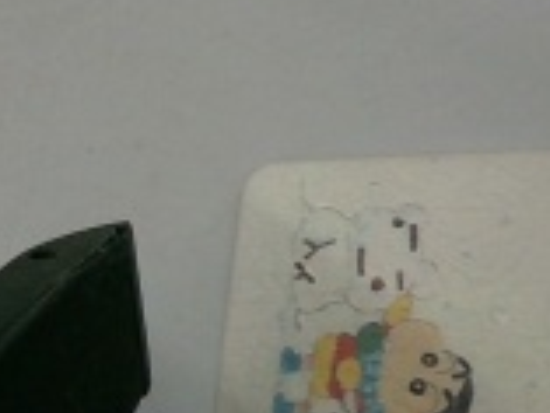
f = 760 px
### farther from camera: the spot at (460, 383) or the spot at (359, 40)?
spot at (359, 40)

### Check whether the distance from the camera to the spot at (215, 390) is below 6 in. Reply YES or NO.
YES.

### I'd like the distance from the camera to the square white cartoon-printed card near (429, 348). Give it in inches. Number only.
4.3

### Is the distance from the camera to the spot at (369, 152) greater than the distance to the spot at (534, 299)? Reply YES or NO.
YES.

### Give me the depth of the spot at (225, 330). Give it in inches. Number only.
4.7

